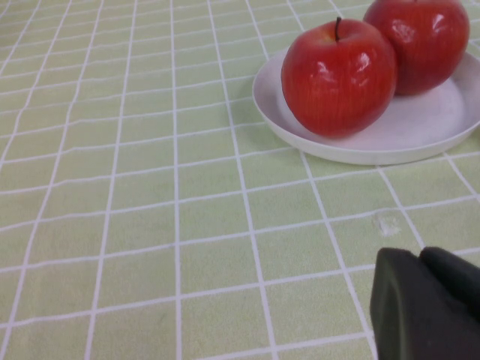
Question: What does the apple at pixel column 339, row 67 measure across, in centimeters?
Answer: 8.1 cm, roughly.

